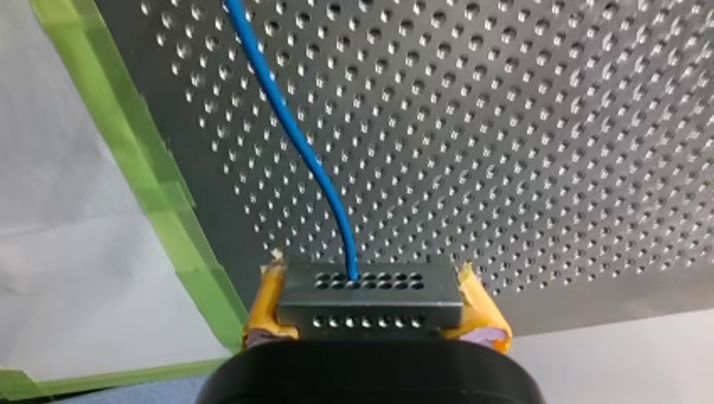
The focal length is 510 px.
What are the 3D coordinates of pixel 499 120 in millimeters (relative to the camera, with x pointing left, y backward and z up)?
(-97, -350, 66)

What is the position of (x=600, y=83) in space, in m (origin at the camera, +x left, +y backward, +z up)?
(-0.157, -0.332, 0.087)

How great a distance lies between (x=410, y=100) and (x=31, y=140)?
27.8cm

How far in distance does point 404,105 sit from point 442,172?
60mm

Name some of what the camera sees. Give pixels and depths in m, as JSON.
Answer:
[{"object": "black connector", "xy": [371, 292], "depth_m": 0.115}]

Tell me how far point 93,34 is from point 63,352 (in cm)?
36.3

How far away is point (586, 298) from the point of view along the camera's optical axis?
0.457 meters

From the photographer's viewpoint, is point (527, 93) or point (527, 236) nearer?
point (527, 93)

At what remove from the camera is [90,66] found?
0.333 m

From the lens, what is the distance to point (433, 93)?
0.343 m

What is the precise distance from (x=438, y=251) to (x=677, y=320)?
24.5 centimetres

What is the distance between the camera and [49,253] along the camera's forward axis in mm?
447

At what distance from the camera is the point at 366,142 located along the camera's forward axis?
36.2cm

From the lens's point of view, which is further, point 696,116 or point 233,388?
point 696,116

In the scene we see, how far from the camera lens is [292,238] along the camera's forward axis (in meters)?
0.421

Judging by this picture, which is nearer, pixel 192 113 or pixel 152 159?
pixel 192 113

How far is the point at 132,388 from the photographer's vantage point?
0.569 meters

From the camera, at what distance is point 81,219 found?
419 mm
